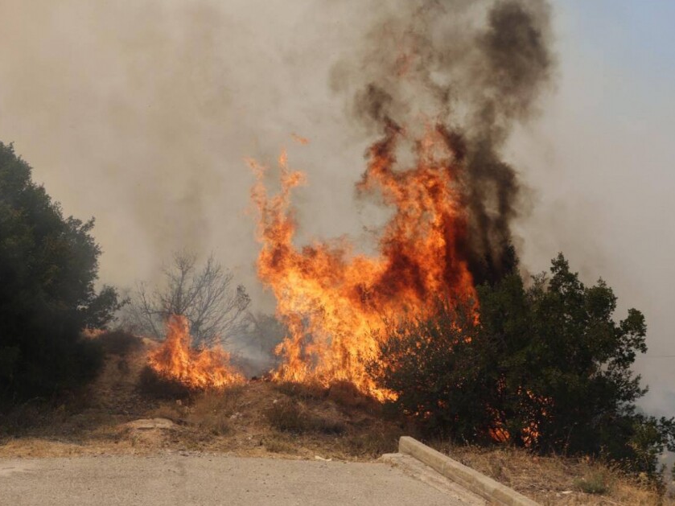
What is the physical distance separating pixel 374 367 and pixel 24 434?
36.7 ft

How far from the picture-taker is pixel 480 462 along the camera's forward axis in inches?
529

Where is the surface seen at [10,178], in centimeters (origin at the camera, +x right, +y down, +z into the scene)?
(-1341, -307, 2674)

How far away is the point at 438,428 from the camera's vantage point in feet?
71.0

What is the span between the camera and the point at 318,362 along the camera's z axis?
2914 cm

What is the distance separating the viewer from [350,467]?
41.1ft

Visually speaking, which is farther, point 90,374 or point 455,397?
point 90,374

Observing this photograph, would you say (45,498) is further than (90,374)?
No

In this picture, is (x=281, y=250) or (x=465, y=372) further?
(x=281, y=250)

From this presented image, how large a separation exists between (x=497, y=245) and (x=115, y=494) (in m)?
22.8

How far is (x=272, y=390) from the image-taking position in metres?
26.5

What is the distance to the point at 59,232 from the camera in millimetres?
28000

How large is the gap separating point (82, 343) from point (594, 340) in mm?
20254

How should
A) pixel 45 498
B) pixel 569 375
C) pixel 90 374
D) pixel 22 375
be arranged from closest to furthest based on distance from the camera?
pixel 45 498 < pixel 569 375 < pixel 22 375 < pixel 90 374

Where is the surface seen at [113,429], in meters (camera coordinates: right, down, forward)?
(-6.76, 5.34, 19.87)

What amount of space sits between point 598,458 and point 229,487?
40.9 ft

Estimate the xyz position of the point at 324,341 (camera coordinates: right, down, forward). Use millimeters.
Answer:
(-557, 3761, 28568)

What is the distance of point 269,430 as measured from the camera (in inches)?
881

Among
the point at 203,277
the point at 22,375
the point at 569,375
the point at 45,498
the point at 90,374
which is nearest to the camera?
the point at 45,498

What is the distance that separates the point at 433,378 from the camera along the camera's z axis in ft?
71.8

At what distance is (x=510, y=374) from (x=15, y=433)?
47.9ft

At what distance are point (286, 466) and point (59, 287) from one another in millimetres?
16745

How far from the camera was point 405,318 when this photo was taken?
2362cm
